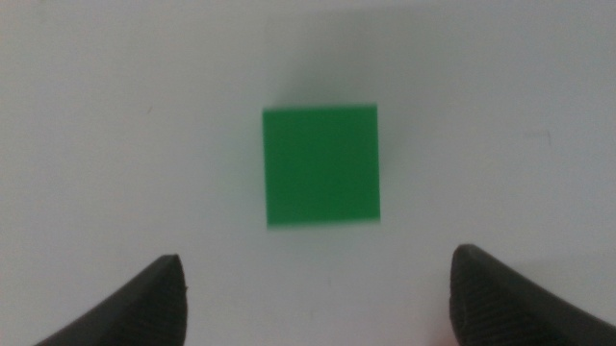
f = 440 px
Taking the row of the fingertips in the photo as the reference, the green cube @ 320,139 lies above it.
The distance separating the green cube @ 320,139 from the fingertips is 79 millimeters.
